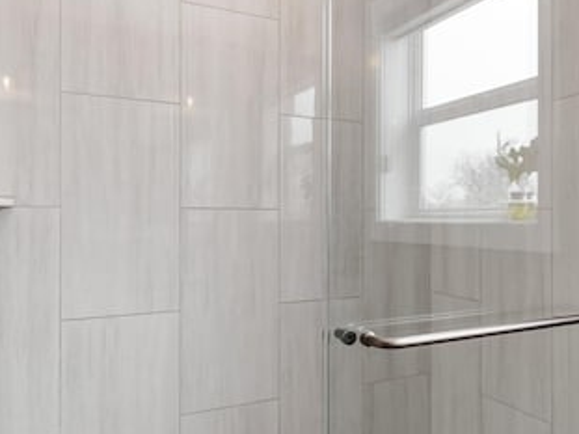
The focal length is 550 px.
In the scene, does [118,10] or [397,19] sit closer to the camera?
[397,19]

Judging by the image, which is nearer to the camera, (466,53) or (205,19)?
(466,53)

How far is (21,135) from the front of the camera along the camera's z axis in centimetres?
145

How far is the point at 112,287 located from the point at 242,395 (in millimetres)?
475

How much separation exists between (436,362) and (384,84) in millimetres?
514

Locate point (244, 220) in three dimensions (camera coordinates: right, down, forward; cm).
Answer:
(-12, 1, 165)

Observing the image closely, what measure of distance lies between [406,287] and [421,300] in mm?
39

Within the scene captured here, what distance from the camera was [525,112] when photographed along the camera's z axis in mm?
1057

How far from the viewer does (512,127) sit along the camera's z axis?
1.04 m

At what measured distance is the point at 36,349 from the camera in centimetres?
145

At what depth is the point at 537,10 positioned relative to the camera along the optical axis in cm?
106

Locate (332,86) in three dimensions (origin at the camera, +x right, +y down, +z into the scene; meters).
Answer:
(0.08, -0.22, 0.95)

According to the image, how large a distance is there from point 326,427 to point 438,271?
0.34m

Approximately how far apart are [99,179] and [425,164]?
2.93 ft

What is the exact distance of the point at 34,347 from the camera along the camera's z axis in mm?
1454

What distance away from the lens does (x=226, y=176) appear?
163 centimetres

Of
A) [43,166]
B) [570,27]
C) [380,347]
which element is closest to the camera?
[380,347]

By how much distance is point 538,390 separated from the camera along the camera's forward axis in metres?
1.08

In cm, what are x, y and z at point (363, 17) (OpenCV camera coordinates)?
(13, -34, 95)

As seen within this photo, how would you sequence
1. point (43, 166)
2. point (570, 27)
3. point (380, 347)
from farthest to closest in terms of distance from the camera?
point (43, 166), point (570, 27), point (380, 347)

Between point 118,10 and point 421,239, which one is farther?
point 118,10

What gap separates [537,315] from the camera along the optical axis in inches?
42.1

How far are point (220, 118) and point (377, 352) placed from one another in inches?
35.9
